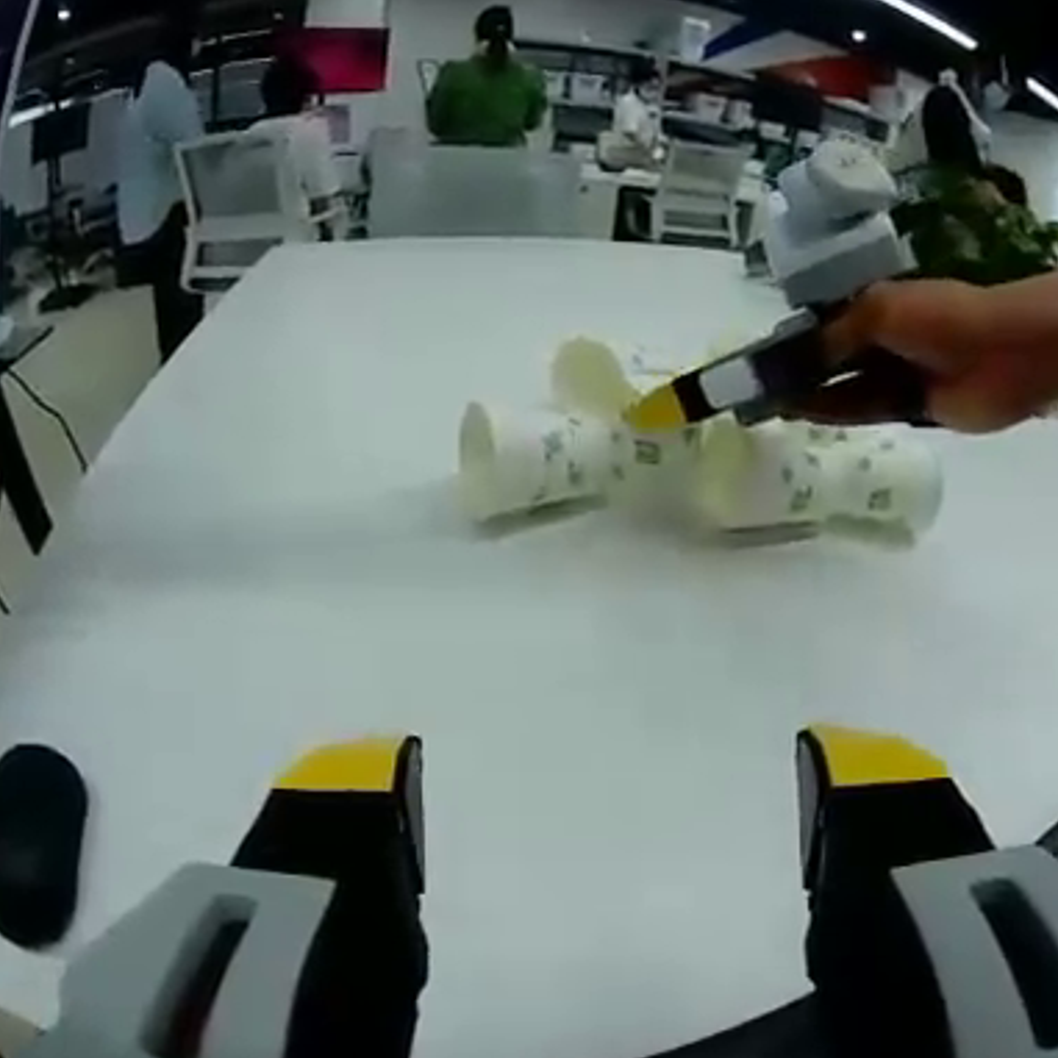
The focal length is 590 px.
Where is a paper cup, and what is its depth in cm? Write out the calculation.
Location: (520, 459)
Edge pixels: (535, 415), (535, 509)
Apparent span = 509 - 415 = 94 px
Real span ≈ 5.7 cm
Depth = focal length * real span / apparent span = 590 * 5.7 / 94 = 35.8 cm
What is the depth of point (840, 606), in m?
0.339
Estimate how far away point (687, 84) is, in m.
4.560
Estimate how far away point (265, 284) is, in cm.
76.5
